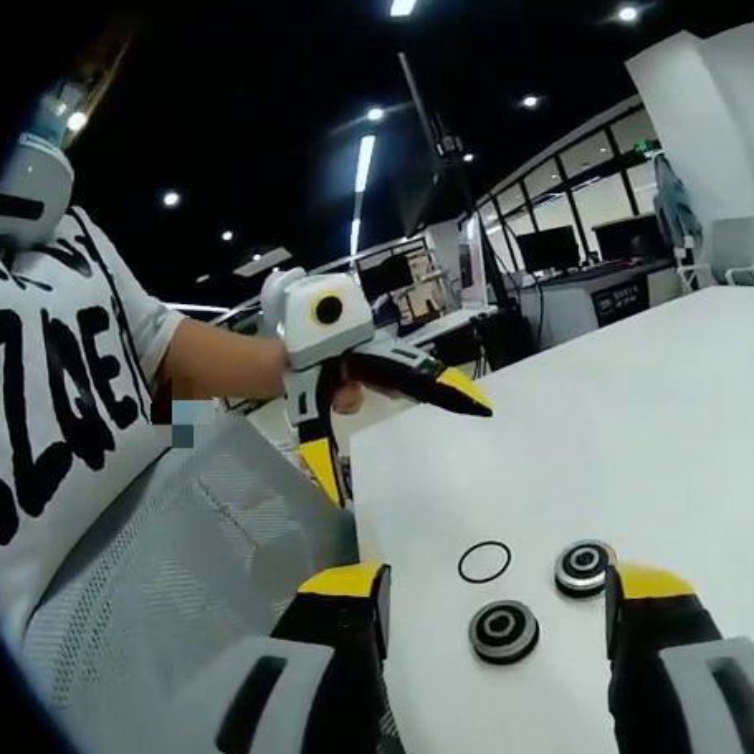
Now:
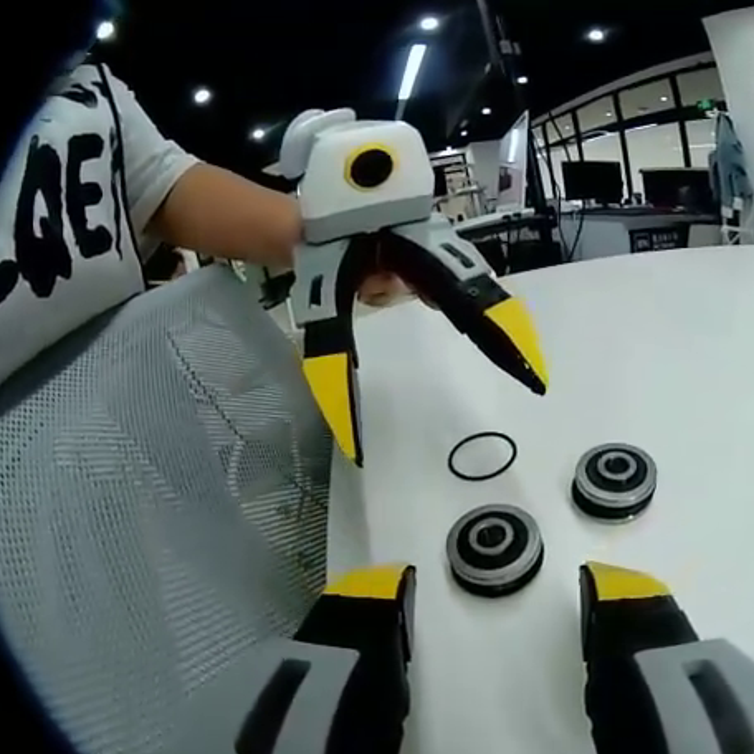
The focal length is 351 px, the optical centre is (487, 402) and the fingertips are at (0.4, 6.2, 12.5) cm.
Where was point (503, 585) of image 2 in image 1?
[512, 655]
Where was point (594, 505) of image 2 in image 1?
[575, 590]
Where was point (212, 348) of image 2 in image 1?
[237, 488]
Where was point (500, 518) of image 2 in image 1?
[504, 610]
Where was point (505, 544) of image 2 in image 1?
[510, 628]
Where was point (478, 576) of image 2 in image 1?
[493, 651]
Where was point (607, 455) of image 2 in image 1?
[580, 552]
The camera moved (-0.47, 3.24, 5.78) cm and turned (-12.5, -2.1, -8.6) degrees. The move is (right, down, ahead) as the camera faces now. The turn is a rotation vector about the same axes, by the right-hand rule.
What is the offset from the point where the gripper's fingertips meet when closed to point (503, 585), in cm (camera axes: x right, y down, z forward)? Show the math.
Match in image 1: (512, 655)
Lens distortion: too large to triangulate
Depth ~ 13.1 cm
Right of the camera ~ 0.7 cm
Down from the camera ~ 7.6 cm
From the fingertips = (right, down, depth) - fingertips = (0.7, 7.6, 13.1) - (0.4, 6.2, 12.5) = (0.3, 1.4, 0.6) cm
Between the fingers? maybe
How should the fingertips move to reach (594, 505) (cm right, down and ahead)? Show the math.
Match in image 1: (575, 590)
Lens distortion: large, but it mostly cancels out here
With the camera's turn undone = (575, 590) rotated by (12.5, 2.1, 8.6) degrees = (559, 512)
Disparity in x = 559 - 594 = -35 px
Pixels from centre = 559 - 487 = 72 px
Depth = (focal length * move right - pixels from centre * move ahead) / disparity = (351 * (-0.47) - 72 * 5.78) / (-35) = (-164.97 - 416.16) / (-35) = -581.13 / (-35) = 16.6 cm
Right of the camera ~ 5.4 cm
Down from the camera ~ 5.2 cm
From the fingertips = (right, down, depth) - fingertips = (5.4, 5.2, 16.6) - (0.4, 6.2, 12.5) = (5.0, -1.0, 4.1) cm
Between the fingers? no
